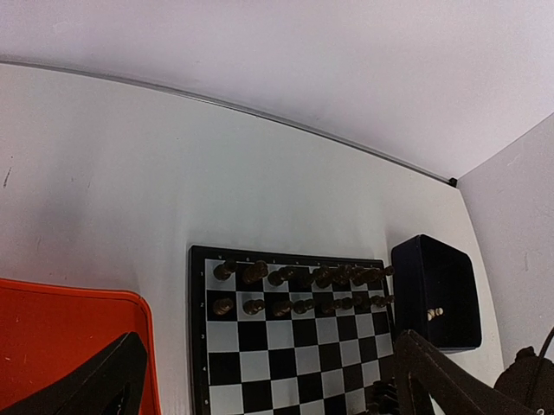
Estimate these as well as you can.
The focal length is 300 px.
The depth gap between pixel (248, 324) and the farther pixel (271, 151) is one hundred fifty-two millimetres.
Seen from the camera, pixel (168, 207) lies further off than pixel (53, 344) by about one hundred twenty-two millimetres.
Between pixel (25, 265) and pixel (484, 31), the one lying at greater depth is pixel (484, 31).
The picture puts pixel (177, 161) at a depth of three hundred fifty-three millimetres.
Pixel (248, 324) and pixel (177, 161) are two hundred eleven millimetres apart.
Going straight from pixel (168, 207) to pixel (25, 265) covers one hundred seventy-two millimetres.
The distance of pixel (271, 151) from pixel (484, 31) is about four hundred twelve millimetres.
